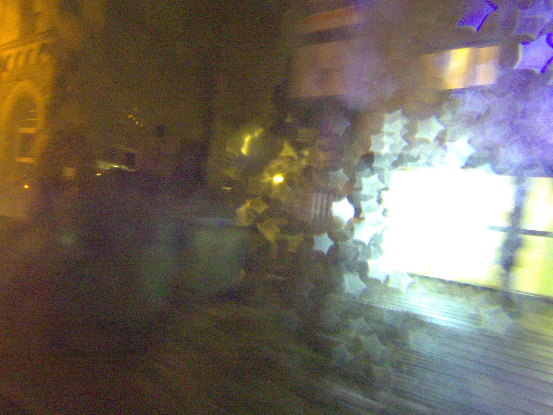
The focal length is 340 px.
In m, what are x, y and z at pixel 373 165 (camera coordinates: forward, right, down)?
(10.05, 2.79, -1.15)

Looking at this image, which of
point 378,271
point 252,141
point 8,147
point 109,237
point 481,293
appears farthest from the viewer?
point 252,141

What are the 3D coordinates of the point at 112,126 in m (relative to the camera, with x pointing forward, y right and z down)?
(11.62, -5.71, -2.72)

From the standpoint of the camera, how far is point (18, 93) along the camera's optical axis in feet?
34.7

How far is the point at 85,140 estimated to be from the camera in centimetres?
1050

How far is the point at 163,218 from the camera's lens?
342cm

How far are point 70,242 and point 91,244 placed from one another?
0.66 ft

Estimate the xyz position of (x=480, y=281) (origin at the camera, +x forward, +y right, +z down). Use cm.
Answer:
(889, 516, 181)

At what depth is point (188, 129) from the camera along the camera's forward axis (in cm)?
1440

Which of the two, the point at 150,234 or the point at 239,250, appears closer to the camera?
the point at 150,234

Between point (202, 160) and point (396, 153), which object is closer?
point (396, 153)

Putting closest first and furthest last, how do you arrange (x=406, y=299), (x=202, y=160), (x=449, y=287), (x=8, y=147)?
1. (x=406, y=299)
2. (x=449, y=287)
3. (x=8, y=147)
4. (x=202, y=160)

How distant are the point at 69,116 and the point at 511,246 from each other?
1136cm

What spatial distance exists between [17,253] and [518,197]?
11.1 metres

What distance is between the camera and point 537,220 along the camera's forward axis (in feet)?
27.9

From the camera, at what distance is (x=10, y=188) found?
1100 centimetres

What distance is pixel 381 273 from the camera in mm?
9186

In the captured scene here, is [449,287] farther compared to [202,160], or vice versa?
[202,160]

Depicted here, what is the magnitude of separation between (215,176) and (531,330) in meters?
12.6

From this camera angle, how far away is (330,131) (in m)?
3.85

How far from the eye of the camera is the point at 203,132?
15.3 m

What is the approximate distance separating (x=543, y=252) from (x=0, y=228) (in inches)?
542

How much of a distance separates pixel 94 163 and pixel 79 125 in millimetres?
1167
